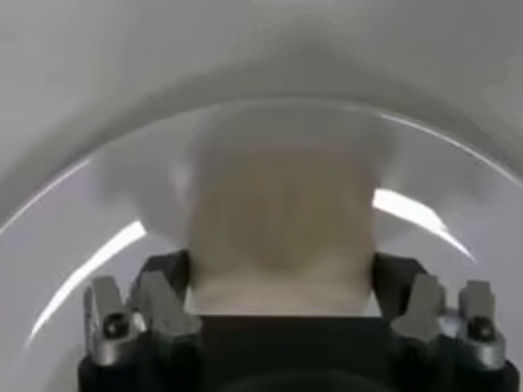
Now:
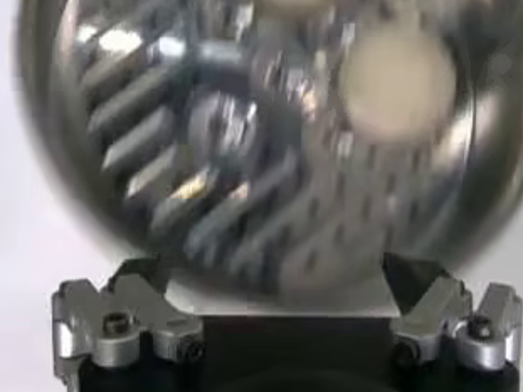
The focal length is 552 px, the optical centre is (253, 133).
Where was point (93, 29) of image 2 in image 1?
out of view
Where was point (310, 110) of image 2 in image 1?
out of view
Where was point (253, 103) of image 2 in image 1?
out of view
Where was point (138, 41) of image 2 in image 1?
out of view
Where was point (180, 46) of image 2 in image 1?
out of view
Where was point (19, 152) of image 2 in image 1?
out of view
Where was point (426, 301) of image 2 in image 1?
on the gripper
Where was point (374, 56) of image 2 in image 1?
out of view
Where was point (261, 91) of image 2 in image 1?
out of view
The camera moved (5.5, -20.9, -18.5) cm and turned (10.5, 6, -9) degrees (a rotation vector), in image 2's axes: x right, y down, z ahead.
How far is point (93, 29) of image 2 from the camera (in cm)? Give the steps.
In image 1: out of view, so can't triangulate
Depth by eye ≈ 35.0 cm
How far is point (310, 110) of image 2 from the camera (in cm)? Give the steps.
In image 1: out of view, so can't triangulate
Depth by eye ≈ 36.4 cm
